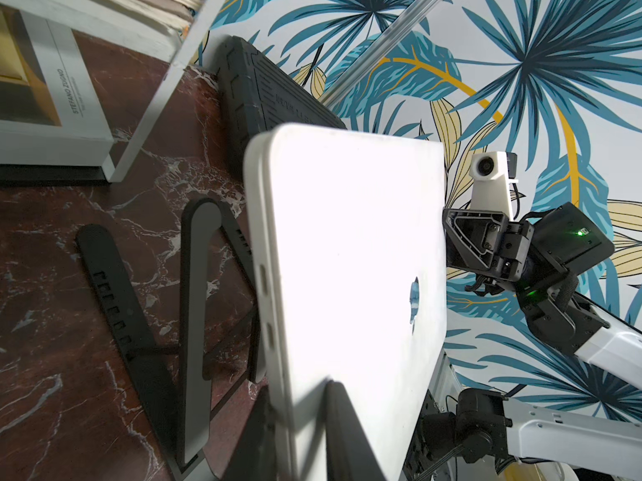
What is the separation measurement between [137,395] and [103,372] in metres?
0.034

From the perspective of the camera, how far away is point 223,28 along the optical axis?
0.502 metres

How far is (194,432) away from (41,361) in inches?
4.98

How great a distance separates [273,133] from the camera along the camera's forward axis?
0.065m

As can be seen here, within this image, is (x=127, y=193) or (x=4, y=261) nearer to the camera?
(x=4, y=261)

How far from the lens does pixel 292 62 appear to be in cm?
67.5

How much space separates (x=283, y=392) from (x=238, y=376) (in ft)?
0.922

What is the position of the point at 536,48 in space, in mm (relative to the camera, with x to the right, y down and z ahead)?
(459, -386, 633)

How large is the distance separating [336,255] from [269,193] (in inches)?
1.50

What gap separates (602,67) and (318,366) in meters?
0.825

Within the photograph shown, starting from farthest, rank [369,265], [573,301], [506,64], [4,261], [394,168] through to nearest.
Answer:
1. [506,64]
2. [573,301]
3. [4,261]
4. [394,168]
5. [369,265]

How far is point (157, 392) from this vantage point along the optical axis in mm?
245

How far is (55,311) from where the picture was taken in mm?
215

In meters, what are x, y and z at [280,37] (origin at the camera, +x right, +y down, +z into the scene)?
(-0.088, -0.408, 0.590)

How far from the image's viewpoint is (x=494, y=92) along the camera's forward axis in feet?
2.228

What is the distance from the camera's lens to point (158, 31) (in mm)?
175

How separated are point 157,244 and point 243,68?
333 mm

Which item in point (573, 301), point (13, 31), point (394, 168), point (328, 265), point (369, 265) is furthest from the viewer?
point (573, 301)

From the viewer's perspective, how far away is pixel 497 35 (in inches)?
26.07

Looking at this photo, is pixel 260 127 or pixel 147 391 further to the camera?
pixel 260 127

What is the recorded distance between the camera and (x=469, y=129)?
714 millimetres

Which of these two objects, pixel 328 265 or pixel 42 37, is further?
pixel 42 37

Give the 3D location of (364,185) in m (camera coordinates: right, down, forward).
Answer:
(0.017, -0.021, 0.115)
